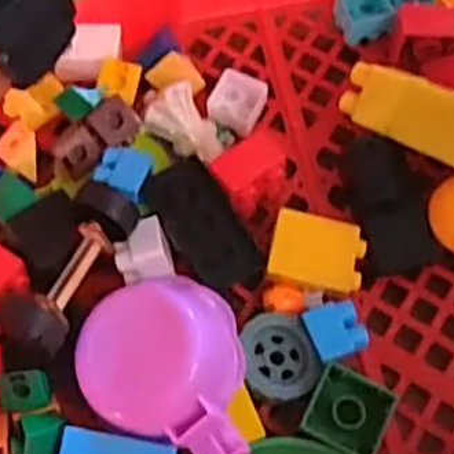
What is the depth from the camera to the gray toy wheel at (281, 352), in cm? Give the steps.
Edge pixels: (281, 313), (281, 403)
True size across the view ~ 4.0 cm
Size in the image = 403 - 313 = 90 px
Focal length ~ 850 px
Depth = focal length * true size / size in the image = 850 * 4.0 / 90 = 37.8 cm
